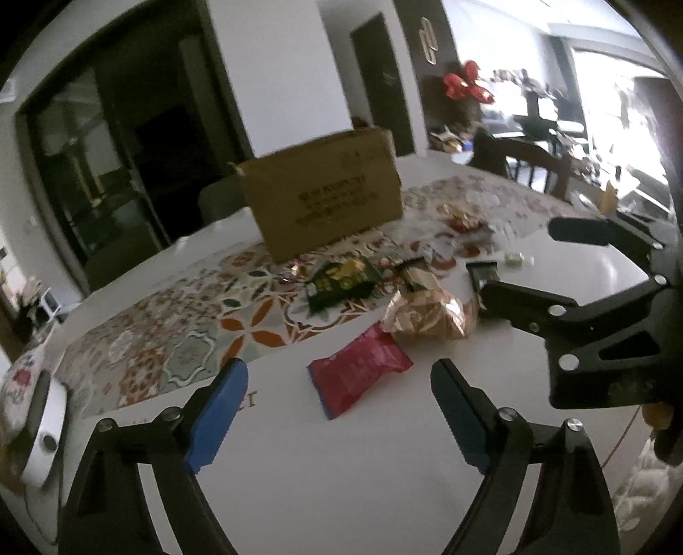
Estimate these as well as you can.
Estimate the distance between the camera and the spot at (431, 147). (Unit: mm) About 2277 millimeters from the camera.
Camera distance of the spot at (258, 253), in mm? Around 451 millimeters.
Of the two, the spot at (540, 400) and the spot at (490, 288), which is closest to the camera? It looks like the spot at (490, 288) is nearer.
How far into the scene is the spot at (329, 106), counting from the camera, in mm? Looks like 1237 millimeters.
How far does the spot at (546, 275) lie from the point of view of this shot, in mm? Approximately 240 millimeters.
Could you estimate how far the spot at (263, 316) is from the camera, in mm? About 310 millimeters from the camera.
